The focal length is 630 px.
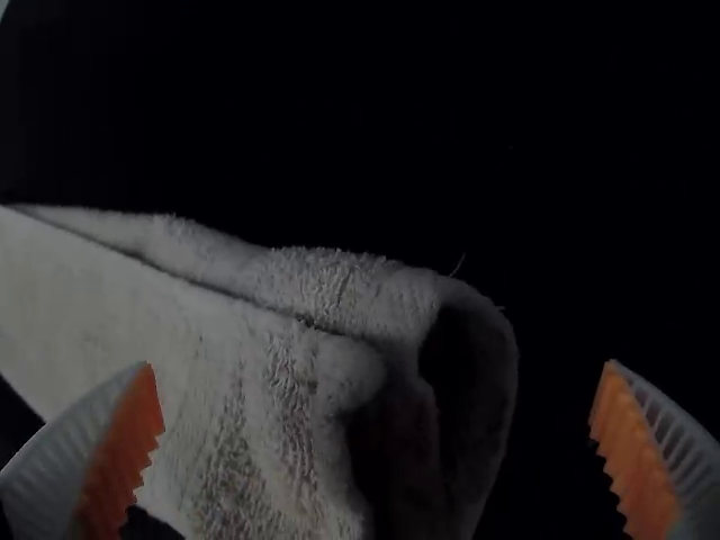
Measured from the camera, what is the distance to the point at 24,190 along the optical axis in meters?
0.352

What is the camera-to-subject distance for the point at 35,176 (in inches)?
13.45

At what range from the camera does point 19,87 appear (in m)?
0.418

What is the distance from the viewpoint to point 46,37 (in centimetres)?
40.3

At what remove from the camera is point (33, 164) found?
13.75 inches
